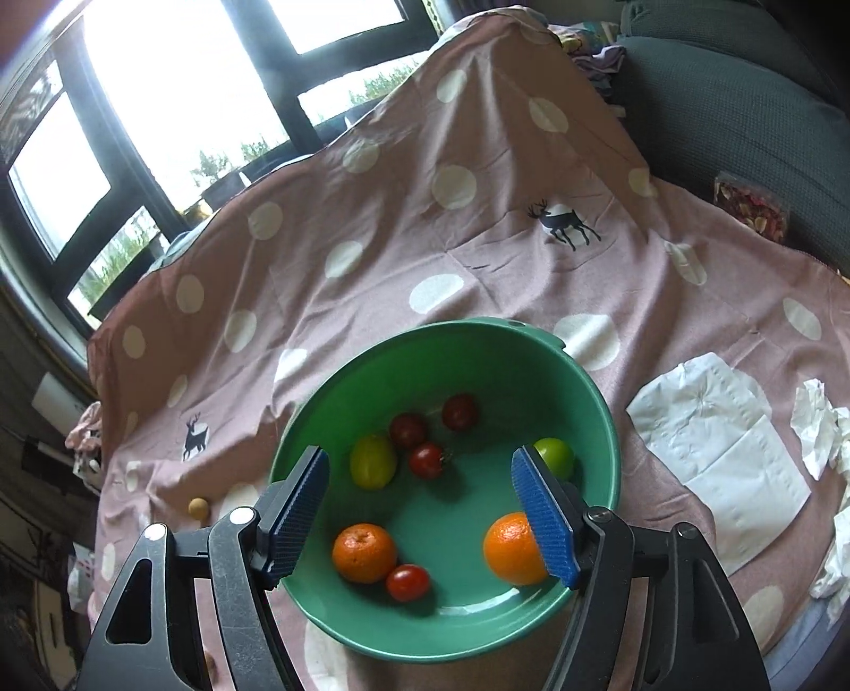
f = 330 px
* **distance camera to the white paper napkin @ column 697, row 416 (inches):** 7.1
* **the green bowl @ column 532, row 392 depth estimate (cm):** 21.0
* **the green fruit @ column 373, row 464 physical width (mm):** 35
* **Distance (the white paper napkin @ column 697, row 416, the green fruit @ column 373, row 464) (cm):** 24.7
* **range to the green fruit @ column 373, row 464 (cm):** 22.5
